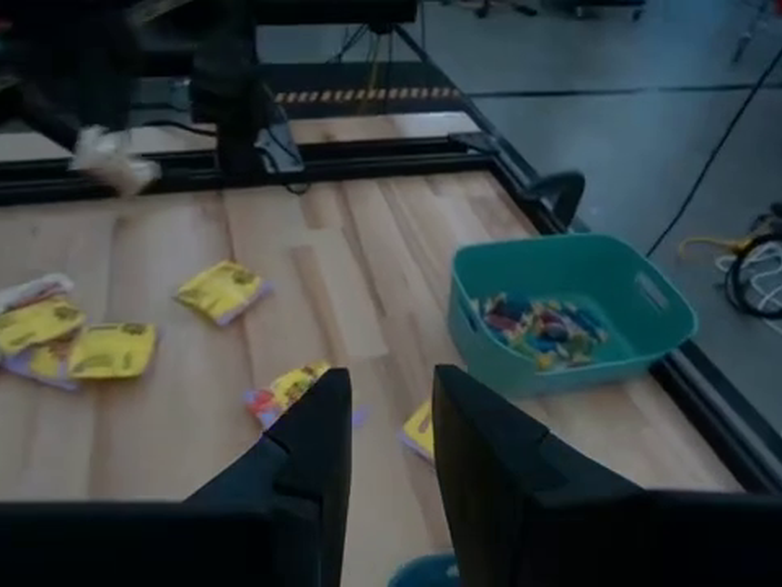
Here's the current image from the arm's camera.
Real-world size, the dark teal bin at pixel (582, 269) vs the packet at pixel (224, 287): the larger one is the dark teal bin.
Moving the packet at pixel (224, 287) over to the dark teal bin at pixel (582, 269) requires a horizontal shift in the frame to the right.
